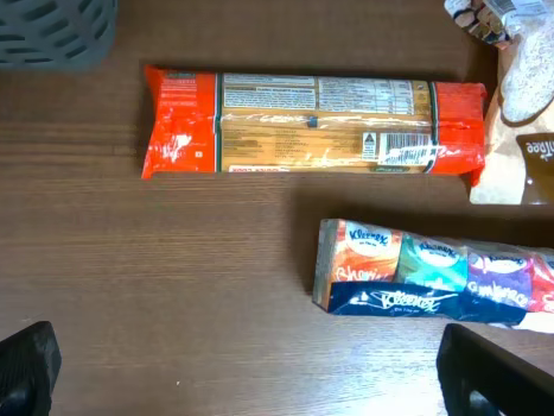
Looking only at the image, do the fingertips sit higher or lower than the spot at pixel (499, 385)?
higher
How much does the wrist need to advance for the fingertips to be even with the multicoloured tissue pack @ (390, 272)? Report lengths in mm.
168 millimetres
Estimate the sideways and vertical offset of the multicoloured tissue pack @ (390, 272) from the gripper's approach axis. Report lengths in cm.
right 10.5 centimetres, down 9.6 centimetres
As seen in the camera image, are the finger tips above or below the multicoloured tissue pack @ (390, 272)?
below
